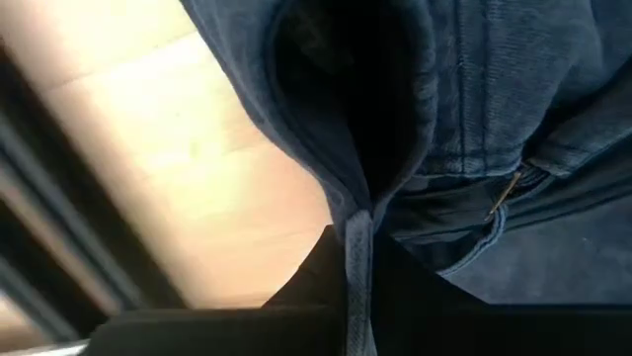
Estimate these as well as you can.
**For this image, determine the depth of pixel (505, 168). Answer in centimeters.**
Roughly 10.3 cm.

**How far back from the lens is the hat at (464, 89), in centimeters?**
Roughly 9.1 cm.

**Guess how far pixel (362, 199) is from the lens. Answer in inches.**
Roughly 3.3 in.

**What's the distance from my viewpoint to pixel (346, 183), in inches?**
Roughly 3.3 in.

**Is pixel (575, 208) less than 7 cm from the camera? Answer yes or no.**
No.

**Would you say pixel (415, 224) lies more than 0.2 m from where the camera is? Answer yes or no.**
No.

